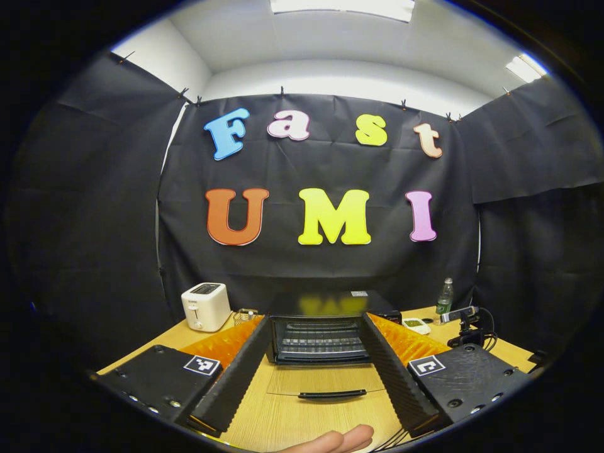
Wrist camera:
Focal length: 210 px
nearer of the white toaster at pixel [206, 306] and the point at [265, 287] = The white toaster at pixel [206, 306].
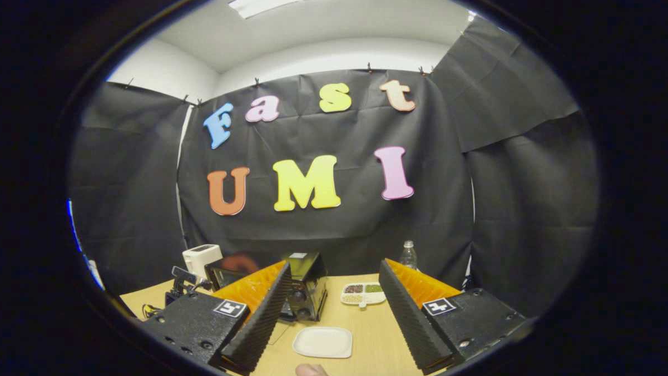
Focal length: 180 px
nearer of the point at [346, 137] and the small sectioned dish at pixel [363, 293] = The small sectioned dish at pixel [363, 293].
